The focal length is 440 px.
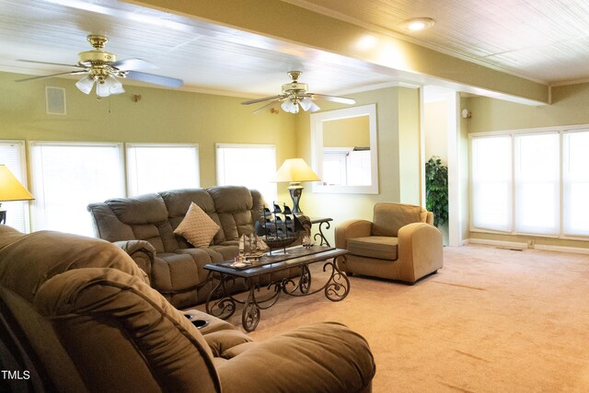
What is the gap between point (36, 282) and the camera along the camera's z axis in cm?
119

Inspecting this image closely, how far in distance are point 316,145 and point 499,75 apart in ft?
9.24

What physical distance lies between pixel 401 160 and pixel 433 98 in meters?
2.02

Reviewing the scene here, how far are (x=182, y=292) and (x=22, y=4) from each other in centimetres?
265

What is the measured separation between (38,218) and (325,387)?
4.29m

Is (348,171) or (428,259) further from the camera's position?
(348,171)

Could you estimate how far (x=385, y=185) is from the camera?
617 cm

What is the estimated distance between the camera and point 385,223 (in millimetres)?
5473

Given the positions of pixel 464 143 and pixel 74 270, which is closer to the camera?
pixel 74 270

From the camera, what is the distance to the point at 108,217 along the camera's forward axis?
434 centimetres

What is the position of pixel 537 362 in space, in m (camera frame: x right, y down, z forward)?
(1.58, 1.08, 2.84)

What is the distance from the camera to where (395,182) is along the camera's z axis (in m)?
6.04

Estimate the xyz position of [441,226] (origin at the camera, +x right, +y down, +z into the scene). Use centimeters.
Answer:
(261, 54, 773)

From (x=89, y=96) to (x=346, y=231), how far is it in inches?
134

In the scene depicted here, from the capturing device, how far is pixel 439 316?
377cm

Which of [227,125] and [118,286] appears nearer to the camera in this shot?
[118,286]

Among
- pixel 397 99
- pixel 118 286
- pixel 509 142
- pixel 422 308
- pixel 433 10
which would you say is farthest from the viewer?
pixel 509 142

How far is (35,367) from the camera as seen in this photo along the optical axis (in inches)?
57.7

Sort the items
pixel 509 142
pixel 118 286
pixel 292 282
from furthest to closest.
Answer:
pixel 509 142, pixel 292 282, pixel 118 286

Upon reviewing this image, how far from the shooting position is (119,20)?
10.6 ft

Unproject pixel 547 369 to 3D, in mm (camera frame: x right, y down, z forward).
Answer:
(1585, 1086, 2730)

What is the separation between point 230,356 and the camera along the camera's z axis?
1896 mm

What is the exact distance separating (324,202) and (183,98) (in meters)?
2.67
